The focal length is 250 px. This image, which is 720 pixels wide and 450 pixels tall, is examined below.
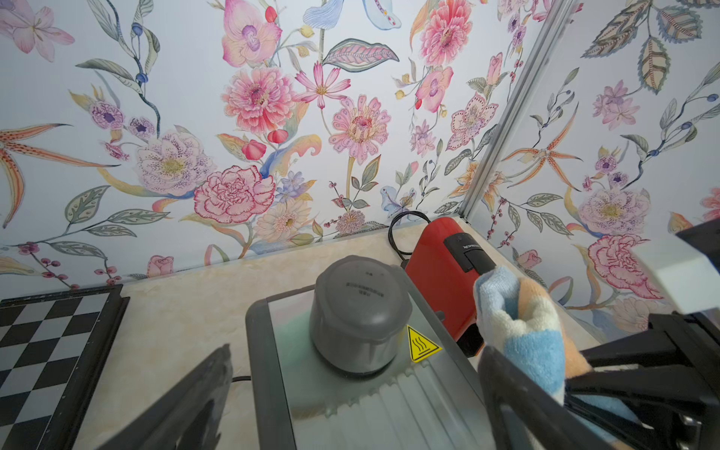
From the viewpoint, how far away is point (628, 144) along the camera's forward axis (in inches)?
21.68

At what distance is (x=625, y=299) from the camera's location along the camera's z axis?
23.30 inches

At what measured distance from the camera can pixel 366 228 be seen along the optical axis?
0.764 metres

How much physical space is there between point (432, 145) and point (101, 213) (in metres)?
0.722

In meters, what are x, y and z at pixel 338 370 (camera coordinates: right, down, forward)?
(-0.013, 0.103, 0.183)

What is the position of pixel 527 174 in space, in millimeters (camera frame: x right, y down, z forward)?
(505, -125, 747)

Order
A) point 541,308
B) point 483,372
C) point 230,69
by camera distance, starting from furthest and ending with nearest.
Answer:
1. point 230,69
2. point 541,308
3. point 483,372

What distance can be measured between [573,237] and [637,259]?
0.126 m

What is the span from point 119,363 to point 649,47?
3.640 feet

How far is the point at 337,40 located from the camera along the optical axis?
0.448m

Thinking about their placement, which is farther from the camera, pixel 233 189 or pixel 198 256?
pixel 198 256

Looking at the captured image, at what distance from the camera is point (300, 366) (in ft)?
0.596

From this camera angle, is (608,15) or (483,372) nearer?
(483,372)

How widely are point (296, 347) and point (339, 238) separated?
539 millimetres

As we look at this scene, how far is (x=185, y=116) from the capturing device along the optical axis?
408 millimetres

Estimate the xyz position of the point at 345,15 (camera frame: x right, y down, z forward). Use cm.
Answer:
(-1.9, -32.7, 43.1)

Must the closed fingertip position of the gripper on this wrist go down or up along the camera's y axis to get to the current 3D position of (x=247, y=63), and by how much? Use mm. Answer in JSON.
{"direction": "up", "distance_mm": 285}

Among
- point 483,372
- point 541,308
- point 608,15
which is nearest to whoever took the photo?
point 483,372

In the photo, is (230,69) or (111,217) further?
(111,217)

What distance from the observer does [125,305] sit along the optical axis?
46.4 centimetres

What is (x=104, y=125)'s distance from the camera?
14.54 inches

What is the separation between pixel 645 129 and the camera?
525 mm

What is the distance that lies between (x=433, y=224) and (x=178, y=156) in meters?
0.476

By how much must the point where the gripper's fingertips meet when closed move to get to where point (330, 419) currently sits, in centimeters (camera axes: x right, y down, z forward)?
(-1.7, 7.0, 6.6)

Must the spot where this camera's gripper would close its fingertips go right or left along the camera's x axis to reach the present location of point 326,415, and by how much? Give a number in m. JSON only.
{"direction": "left", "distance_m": 0.020}

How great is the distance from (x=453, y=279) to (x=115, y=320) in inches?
22.99

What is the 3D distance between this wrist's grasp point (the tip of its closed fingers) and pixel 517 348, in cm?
10.8
